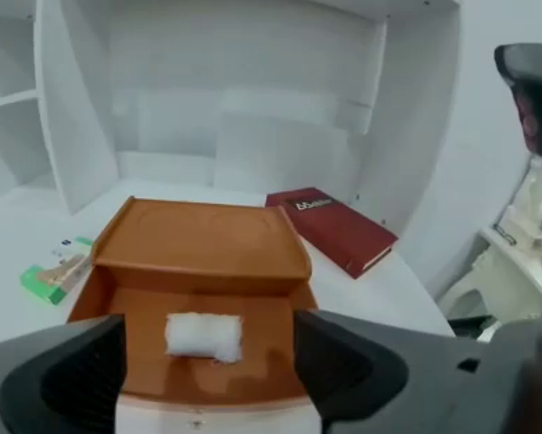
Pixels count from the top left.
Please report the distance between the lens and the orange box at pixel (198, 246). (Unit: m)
0.232 m
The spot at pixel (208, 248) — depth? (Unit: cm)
23.3 cm
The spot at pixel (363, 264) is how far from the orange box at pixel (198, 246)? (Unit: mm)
260 mm
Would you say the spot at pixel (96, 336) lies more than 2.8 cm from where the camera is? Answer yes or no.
yes
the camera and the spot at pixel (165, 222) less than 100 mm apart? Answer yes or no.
no
